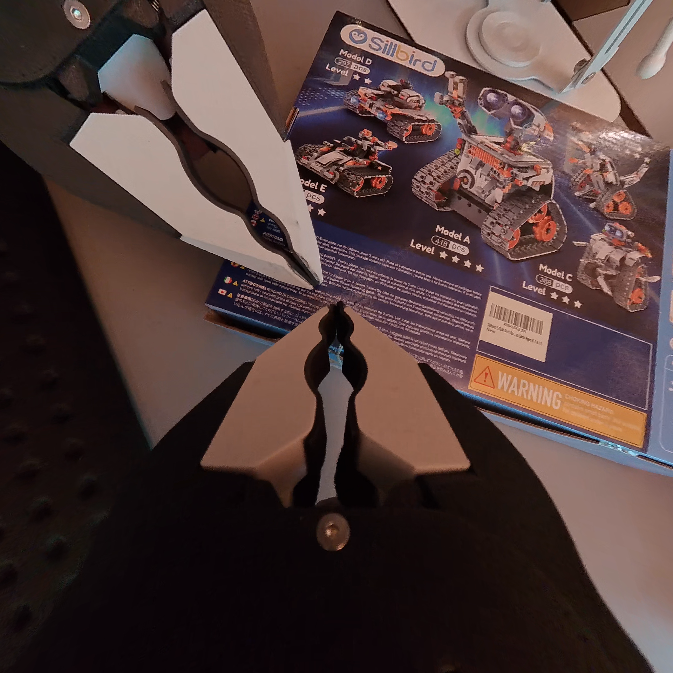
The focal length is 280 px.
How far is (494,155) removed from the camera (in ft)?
0.599

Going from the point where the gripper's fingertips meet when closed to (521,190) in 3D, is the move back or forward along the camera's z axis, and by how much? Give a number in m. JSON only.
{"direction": "forward", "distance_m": 0.028}

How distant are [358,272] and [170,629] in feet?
0.478

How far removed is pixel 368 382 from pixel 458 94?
21.5 cm

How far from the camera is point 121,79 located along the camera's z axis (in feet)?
0.338

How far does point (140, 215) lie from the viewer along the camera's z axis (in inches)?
4.25

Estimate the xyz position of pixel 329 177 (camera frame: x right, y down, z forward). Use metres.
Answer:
(-0.004, -0.094, 0.167)

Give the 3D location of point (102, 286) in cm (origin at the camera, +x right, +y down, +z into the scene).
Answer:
(-16.1, -3.4, 19.4)

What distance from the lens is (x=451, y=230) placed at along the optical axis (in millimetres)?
169

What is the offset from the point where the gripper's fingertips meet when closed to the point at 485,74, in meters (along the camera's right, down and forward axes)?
(0.102, -0.166, 0.042)

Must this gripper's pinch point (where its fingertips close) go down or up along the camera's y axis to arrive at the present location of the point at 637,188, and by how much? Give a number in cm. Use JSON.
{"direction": "up", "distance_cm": 8.6}

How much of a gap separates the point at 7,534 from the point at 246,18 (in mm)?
256

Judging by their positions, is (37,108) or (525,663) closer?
(525,663)

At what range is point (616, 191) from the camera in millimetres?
189

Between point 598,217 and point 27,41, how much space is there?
27.6 cm

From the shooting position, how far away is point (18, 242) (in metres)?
0.176

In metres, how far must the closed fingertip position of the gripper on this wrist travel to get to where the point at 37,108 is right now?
0.127

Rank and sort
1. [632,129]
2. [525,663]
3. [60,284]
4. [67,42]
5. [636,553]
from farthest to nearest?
[632,129] → [636,553] → [60,284] → [67,42] → [525,663]

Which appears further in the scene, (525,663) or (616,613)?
(616,613)

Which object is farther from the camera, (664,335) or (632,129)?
(632,129)

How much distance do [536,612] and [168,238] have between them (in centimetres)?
25.0

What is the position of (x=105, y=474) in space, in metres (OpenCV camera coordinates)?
(-0.130, 0.078, 0.159)

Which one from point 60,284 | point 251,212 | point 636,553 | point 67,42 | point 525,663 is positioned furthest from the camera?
point 636,553

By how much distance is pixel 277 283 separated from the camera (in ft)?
0.499

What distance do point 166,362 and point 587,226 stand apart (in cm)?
29.0

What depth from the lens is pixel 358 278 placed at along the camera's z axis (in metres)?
0.158

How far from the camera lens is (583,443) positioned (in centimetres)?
18.8
